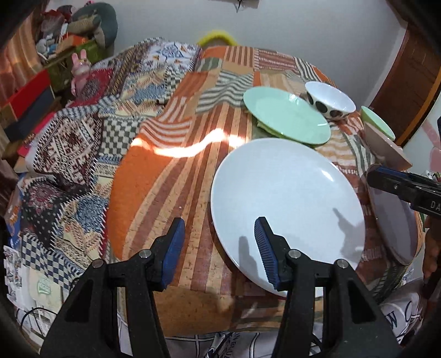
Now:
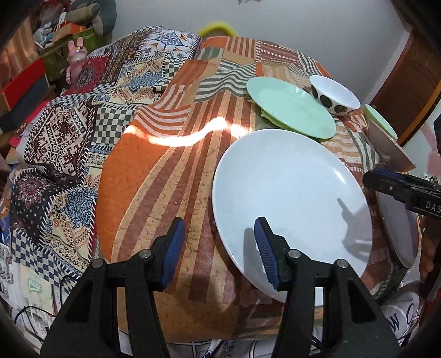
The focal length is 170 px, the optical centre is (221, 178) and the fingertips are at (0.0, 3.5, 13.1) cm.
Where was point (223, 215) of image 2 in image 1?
[221, 217]
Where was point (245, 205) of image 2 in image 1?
[241, 208]
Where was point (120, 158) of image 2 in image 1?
[129, 168]
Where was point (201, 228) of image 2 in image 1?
[202, 228]
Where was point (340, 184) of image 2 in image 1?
[334, 188]
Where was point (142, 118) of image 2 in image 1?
[148, 131]
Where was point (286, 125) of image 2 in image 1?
[281, 134]
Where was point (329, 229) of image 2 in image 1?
[326, 230]
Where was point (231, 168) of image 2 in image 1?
[228, 174]
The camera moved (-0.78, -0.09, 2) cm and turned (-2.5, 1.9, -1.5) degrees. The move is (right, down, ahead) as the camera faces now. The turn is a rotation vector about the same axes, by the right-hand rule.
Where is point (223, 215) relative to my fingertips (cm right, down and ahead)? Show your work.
In image 1: (221, 217)
Lens distortion: small
Corrected for the turn = (221, 217) rotated by (2.5, -1.9, 1.5) degrees = (214, 209)
Parallax in x = 214 − 223 = -9 px, too small to triangulate
Estimated depth ≈ 12.2 cm
Right of the camera ≈ 0.2 cm
Down from the camera ≈ 2.8 cm
Offset = (right, down, depth) − fingertips = (0.2, 2.8, 12.2) − (0.0, 3.5, 13.1) = (0.2, -0.7, -0.9) cm
Would closing now pinch that exact spot? yes
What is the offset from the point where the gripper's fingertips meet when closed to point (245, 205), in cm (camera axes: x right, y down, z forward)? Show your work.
In image 1: (241, 208)
Lens distortion: too large to triangulate
Estimated depth ≈ 14.0 cm
Right of the camera = (x − centre x) × depth ÷ focal length = (245 − 221) × 14.0 ÷ 170 = 2.0 cm
Down from the camera = (y − centre y) × depth ÷ focal length = (205 − 178) × 14.0 ÷ 170 = 2.2 cm
Offset = (right, down, depth) − fingertips = (2.0, 2.2, 14.0) − (0.0, 3.5, 13.1) = (2.0, -1.3, 0.9) cm
Would closing now pinch that exact spot? maybe
